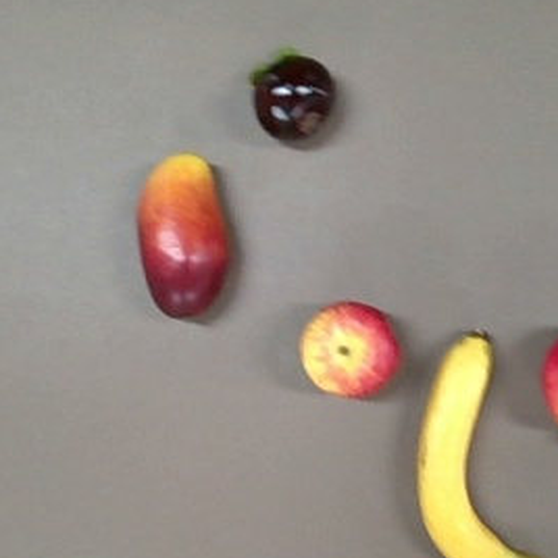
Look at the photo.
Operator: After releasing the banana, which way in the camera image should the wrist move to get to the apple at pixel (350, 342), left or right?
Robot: Left
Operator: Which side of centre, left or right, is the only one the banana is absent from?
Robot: Left
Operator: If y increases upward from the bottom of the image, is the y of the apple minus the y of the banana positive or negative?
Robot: Positive
